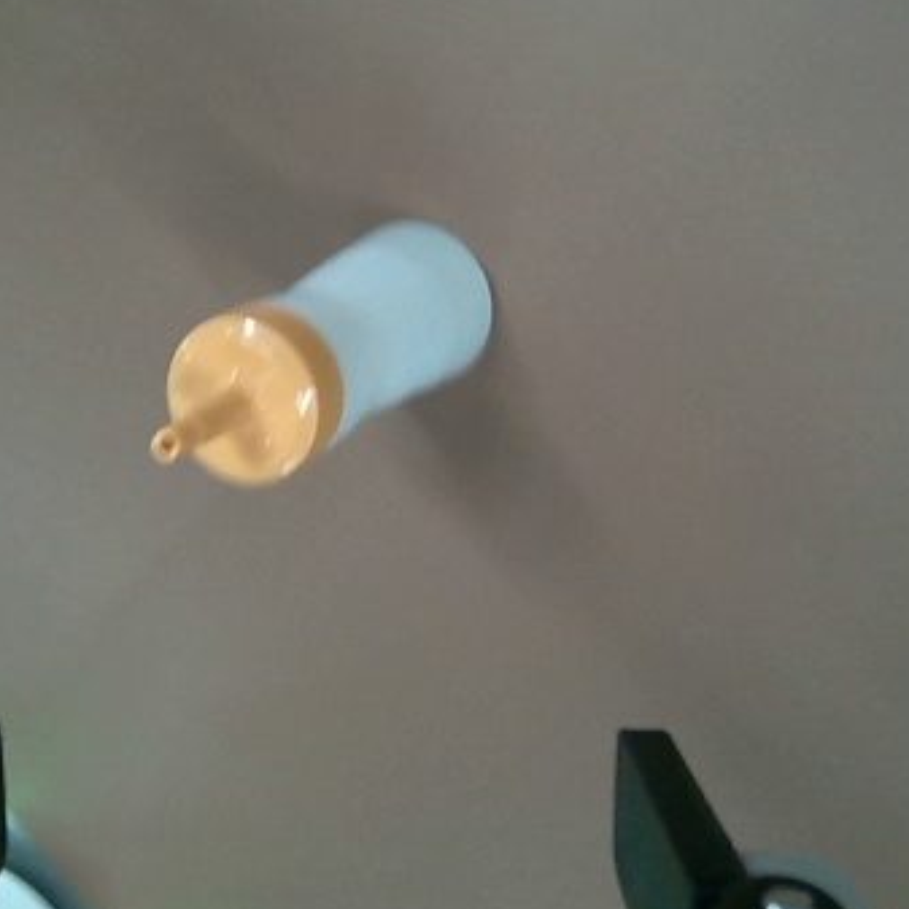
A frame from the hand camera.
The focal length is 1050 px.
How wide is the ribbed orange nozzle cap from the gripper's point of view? ~5.7 centimetres
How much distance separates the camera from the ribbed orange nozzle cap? ~32.3 centimetres
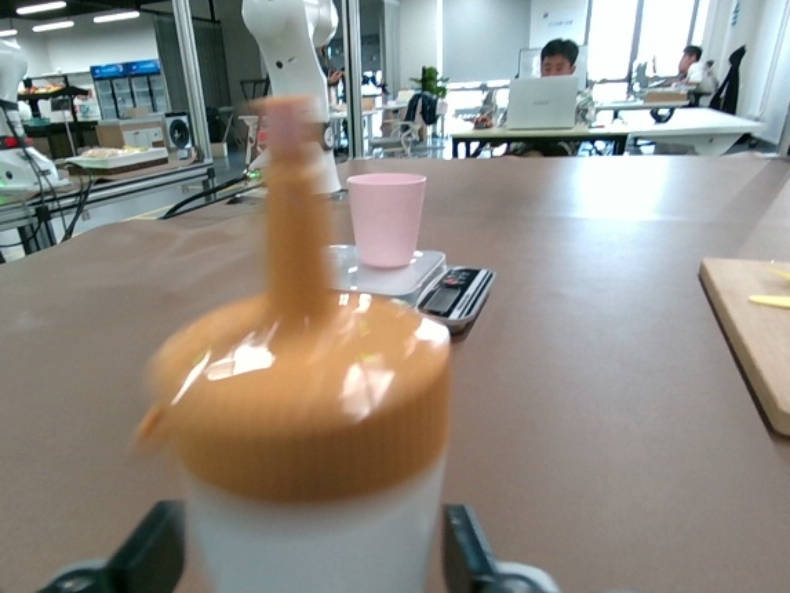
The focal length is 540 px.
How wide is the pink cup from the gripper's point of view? ~6.5 centimetres
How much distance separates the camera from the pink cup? ~49.2 centimetres
